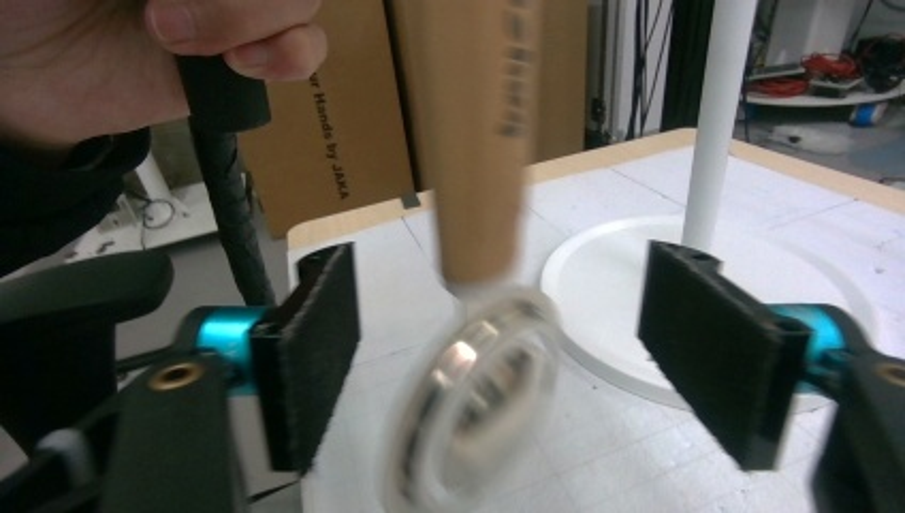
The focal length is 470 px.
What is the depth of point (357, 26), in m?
1.645
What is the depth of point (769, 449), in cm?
7.6
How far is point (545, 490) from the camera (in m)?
0.223
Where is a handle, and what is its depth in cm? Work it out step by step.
Location: (225, 95)
Edge pixels: (224, 60), (224, 131)
Apparent size = 131 − 60 = 71 px
Physical size ≈ 2.5 cm
Depth = focal length × physical size ÷ apparent size = 470 × 2.5 ÷ 71 = 16.5 cm
